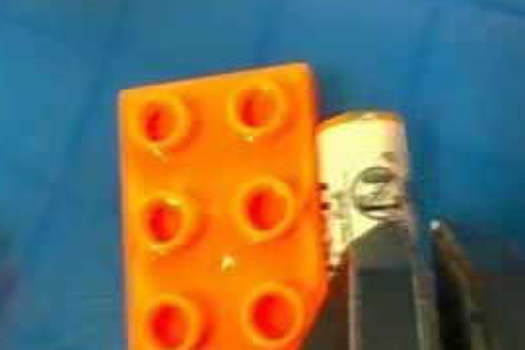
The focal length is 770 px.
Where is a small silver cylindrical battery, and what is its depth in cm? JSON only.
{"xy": [364, 154], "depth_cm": 12.2}
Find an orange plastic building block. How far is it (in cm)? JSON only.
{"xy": [226, 275], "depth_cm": 11.8}
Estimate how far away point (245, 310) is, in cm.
11.5
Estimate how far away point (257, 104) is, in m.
0.126
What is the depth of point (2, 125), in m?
0.146
